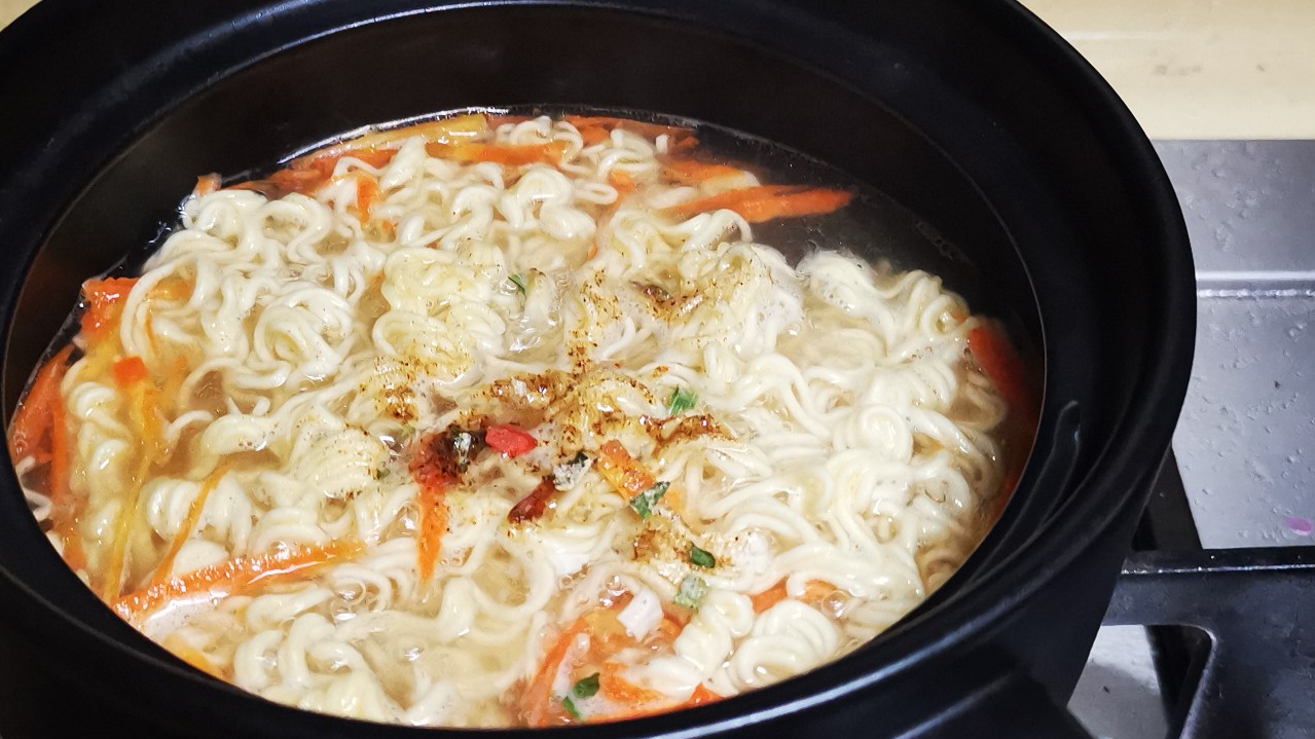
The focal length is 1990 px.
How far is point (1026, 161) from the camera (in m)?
0.29
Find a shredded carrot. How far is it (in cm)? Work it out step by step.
Location: (236, 576)
Edge pixels: (112, 605), (360, 543)
Size in pixels = sqrt((360 - 112)**2 + (605 - 543)**2) = 256 px
Physical size ~ 3.7 cm
Depth = focal length * physical size / size in pixels = 1990 * 3.7 / 256 = 28.8 cm
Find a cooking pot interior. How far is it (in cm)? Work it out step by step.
Location: (539, 78)
Edge pixels: (131, 143), (1061, 232)
Size in pixels = sqrt((1061 - 131)**2 + (232 - 143)**2) = 934 px
Physical size ~ 15.3 cm
Depth = focal length * physical size / size in pixels = 1990 * 15.3 / 934 = 32.6 cm
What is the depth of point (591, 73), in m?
0.34
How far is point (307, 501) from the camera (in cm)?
29.0
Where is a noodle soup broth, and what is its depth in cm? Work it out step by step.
Location: (524, 422)
Edge pixels: (10, 447), (1030, 398)
Size in pixels = sqrt((1030 - 10)**2 + (447 - 398)**2) = 1021 px
Physical size ~ 15.6 cm
Depth = focal length * physical size / size in pixels = 1990 * 15.6 / 1021 = 30.4 cm
